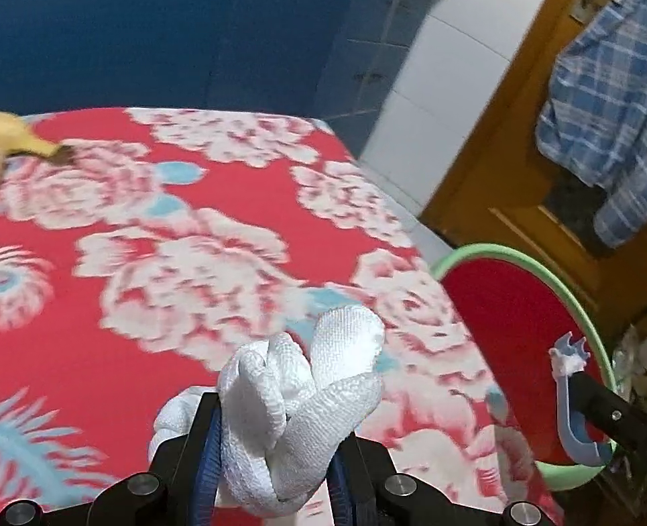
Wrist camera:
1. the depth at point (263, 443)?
approximately 0.094 m
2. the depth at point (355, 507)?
approximately 0.070 m
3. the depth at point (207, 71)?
approximately 0.651 m
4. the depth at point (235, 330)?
approximately 0.219 m
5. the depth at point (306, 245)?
approximately 0.288 m
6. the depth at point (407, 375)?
approximately 0.242 m
